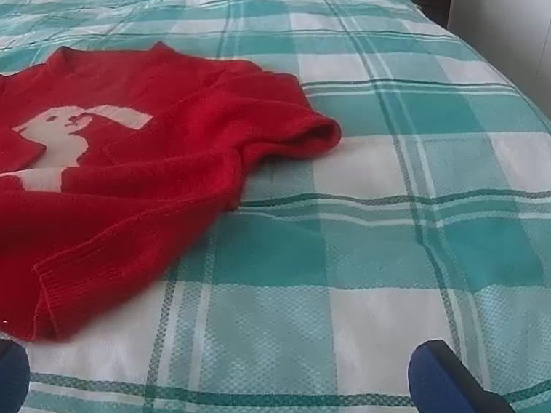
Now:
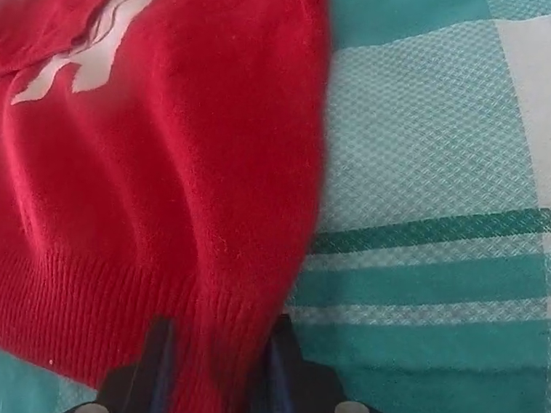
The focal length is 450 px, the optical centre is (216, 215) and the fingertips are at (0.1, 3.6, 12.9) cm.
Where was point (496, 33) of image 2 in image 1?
[328, 296]
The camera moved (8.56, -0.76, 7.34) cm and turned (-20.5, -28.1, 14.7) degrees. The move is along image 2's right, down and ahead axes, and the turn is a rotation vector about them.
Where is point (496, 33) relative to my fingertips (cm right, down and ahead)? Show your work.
Match in image 1: (328, 296)
Lens distortion: too large to triangulate
Estimated depth ≈ 12.2 cm
Right of the camera ≈ 9.5 cm
Down from the camera ≈ -6.2 cm
From the fingertips = (right, down, depth) - fingertips = (9.5, -6.2, 12.2) - (0.1, 3.6, 12.9) = (9.4, -9.8, -0.7) cm
Between the fingers? no
